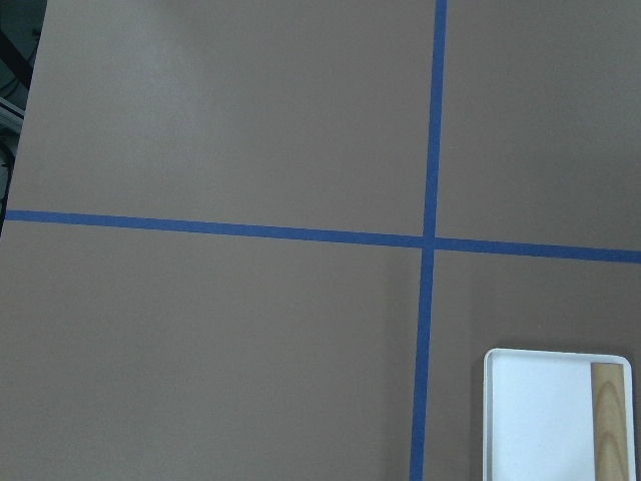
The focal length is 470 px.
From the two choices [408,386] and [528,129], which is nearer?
[408,386]

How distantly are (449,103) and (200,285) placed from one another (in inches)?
10.57

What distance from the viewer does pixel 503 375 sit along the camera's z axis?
0.363 m

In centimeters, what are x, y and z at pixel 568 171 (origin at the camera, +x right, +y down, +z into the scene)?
(20.5, -5.9, 38.5)

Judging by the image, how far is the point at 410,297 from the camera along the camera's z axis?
0.383 metres

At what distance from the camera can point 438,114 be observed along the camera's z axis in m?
0.407

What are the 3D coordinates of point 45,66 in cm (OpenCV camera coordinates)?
(-27.6, -17.7, 46.4)

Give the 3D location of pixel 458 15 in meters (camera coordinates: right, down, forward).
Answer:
(0.124, -0.206, 0.421)

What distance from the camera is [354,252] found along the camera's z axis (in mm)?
395

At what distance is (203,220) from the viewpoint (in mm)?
416

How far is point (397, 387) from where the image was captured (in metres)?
0.372

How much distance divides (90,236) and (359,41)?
0.304 metres

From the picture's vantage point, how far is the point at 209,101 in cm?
43.6

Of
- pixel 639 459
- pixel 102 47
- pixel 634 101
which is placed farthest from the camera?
pixel 102 47

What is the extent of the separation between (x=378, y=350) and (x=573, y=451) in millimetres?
162

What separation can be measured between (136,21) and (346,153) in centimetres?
25.4

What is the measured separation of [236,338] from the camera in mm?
394

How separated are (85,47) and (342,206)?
12.08 inches

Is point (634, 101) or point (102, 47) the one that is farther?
point (102, 47)

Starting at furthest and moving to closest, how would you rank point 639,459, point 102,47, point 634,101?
point 102,47 → point 634,101 → point 639,459

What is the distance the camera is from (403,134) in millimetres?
408

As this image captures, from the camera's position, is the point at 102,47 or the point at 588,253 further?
the point at 102,47

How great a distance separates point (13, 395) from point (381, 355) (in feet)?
1.061
